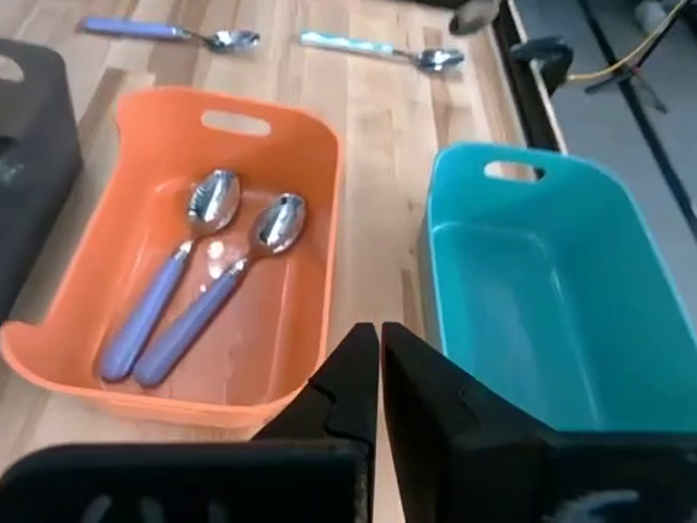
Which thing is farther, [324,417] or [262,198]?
[262,198]

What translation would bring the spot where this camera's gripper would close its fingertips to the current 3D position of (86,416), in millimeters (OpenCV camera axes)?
(-155, 68, 151)

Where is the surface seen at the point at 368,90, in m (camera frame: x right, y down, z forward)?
(0.019, -0.171, 0.475)

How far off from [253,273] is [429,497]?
0.272 meters

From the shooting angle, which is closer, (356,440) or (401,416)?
(356,440)

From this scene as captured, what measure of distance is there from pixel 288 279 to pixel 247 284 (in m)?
0.028

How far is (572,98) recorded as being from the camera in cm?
216.0

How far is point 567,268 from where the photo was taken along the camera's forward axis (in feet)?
1.236

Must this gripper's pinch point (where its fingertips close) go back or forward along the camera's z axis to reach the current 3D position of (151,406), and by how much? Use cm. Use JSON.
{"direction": "forward", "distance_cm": 10.0}

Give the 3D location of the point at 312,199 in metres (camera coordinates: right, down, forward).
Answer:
(-0.026, -0.045, 0.346)

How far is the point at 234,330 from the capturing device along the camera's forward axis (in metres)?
0.302

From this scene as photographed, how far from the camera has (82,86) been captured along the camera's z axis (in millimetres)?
400

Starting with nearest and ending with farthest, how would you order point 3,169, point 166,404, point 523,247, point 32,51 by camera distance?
point 166,404, point 3,169, point 32,51, point 523,247

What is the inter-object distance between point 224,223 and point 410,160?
184 mm

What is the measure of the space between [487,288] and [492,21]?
40.8 centimetres

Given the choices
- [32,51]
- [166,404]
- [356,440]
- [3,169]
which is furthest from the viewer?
[32,51]

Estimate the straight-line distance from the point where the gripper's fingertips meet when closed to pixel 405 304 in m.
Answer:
0.238

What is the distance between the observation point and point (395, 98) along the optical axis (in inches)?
18.82

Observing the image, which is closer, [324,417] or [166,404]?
[324,417]

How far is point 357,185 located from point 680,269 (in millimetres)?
1714

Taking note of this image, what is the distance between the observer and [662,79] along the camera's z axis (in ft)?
7.941

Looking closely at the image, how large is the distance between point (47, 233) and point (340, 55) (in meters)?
0.335

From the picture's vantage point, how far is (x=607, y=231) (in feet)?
1.134

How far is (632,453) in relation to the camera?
1.40 inches

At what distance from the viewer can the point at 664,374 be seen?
0.926 feet

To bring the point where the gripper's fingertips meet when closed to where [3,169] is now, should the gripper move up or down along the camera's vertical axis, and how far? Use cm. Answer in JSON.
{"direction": "up", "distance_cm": 6.8}

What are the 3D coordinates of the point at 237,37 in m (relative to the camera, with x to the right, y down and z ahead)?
(-0.110, -0.222, 0.463)
